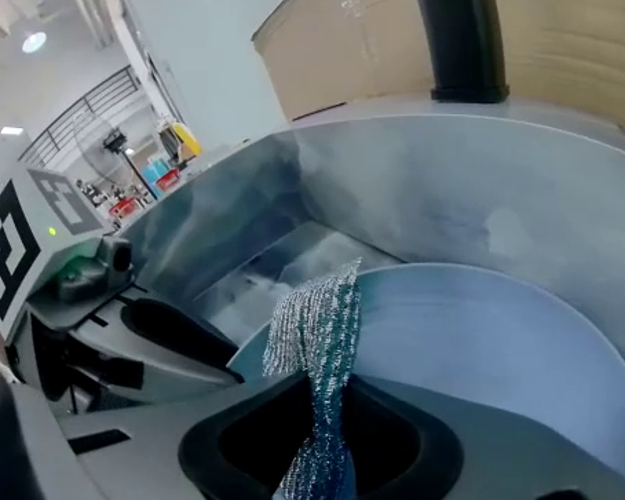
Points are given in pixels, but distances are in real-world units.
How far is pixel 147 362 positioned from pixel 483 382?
0.202 meters

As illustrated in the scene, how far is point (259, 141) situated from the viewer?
0.241m

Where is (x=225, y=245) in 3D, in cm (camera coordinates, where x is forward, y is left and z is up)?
(26.4, 11.4, 0.6)

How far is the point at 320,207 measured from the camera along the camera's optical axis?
26.7 cm

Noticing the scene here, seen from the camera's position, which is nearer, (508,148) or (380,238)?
(508,148)

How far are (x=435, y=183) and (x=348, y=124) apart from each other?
0.251 ft

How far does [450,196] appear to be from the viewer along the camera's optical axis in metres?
0.111

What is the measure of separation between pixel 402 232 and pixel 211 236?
21.8cm

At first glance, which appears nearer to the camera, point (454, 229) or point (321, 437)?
point (321, 437)

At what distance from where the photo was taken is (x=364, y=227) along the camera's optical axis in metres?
0.214

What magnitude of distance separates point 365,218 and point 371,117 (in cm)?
9.7

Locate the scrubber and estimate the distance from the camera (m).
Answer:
[318, 343], 0.096 m

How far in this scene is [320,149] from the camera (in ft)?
0.623

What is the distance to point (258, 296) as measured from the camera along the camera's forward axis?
0.227 m

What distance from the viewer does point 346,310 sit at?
98 millimetres

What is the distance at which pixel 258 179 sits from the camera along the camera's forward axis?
0.847 ft

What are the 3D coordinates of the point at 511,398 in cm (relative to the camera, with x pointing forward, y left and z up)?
(7.9, -12.6, -9.4)

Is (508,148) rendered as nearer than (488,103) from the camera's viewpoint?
Yes
